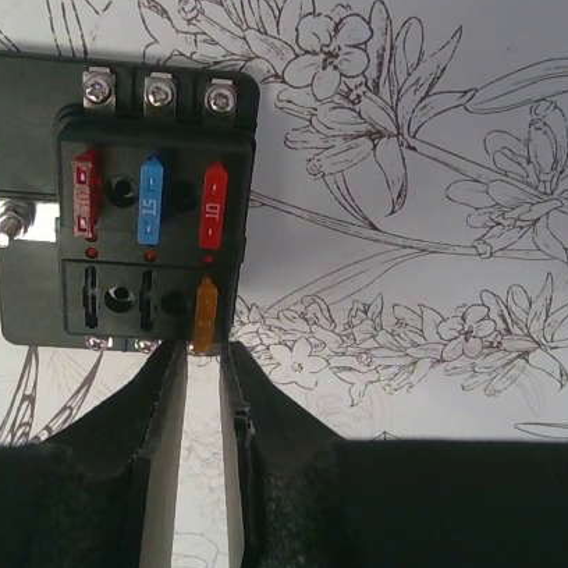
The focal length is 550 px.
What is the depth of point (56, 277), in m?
0.16
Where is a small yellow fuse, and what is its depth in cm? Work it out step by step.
Location: (208, 294)
Opposite edges: (202, 352), (209, 277)
Span in the image = √((209 − 202)² + (352 − 277)²) = 75 px
Real span ≈ 2.1 cm
Distance = focal length × real span ÷ span in the image = 550 × 2.1 ÷ 75 = 15.4 cm
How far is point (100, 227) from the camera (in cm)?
14.3
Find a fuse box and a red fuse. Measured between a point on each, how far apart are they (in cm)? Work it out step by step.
Fuse box: at (120, 162), depth ≈ 13.4 cm
Red fuse: at (216, 176), depth ≈ 13.2 cm
Difference in the image plane ≈ 2.4 cm
Depth difference = 13.4 − 13.2 = 0.2 cm
Total distance = √(difference in the image plane² + depth difference²) = √(2.4² + 0.2²) = 2.4 cm
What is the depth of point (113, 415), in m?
0.09
